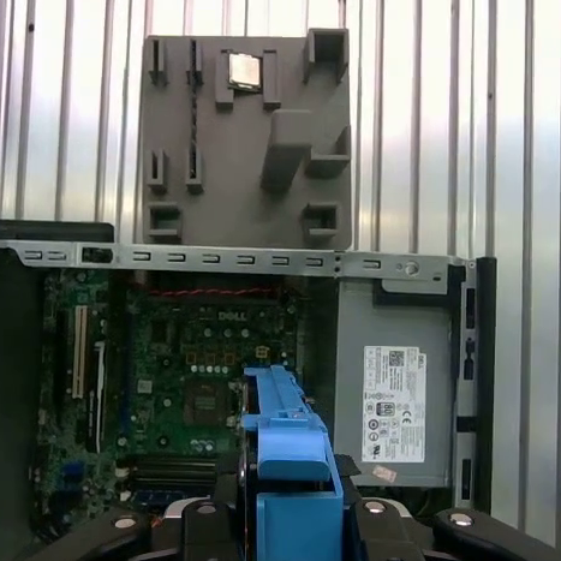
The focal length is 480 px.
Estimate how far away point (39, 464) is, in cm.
44.1
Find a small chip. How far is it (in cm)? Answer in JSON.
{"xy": [244, 65], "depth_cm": 46.9}
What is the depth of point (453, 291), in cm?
31.5
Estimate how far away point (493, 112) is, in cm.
49.8
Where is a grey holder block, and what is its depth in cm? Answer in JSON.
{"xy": [290, 126], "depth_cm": 33.6}
